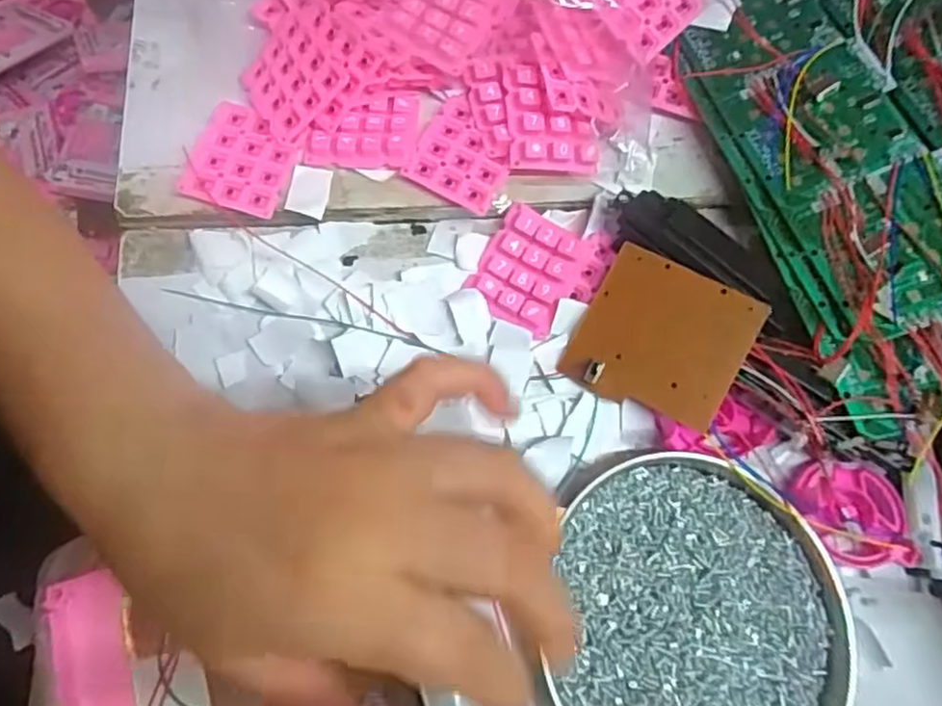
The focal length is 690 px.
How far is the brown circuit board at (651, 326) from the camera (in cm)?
33.5
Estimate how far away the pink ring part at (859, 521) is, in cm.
32.2
